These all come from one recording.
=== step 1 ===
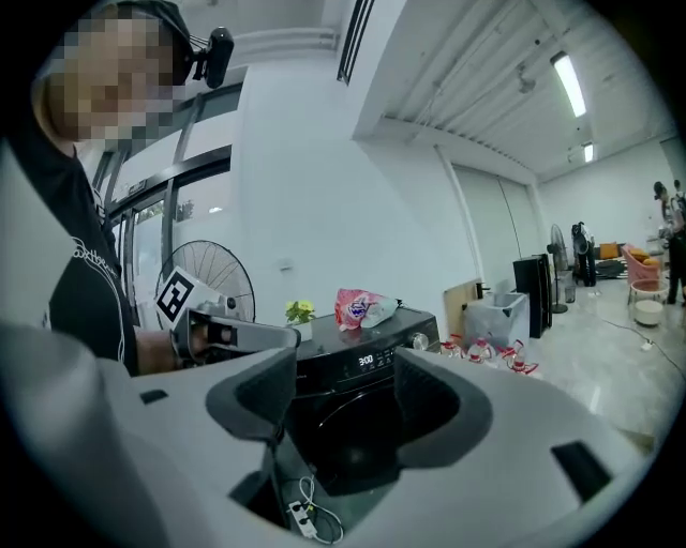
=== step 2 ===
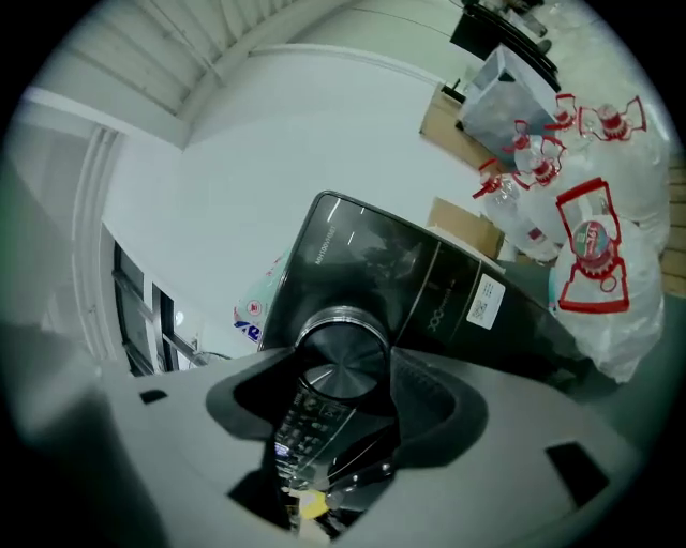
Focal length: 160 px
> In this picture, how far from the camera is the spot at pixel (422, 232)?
0.105 m
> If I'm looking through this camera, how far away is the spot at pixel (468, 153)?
0.747 m
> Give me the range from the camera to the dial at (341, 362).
0.092 m
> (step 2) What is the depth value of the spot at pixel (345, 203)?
0.110 m
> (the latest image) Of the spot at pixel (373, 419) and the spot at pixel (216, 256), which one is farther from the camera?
the spot at pixel (216, 256)
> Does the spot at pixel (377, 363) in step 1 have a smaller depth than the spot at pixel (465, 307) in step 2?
no
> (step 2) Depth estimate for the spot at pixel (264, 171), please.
0.820 m
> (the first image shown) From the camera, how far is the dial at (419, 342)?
0.467 m
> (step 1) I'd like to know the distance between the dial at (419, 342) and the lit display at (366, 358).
0.181 m
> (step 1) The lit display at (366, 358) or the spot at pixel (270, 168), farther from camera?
the spot at pixel (270, 168)
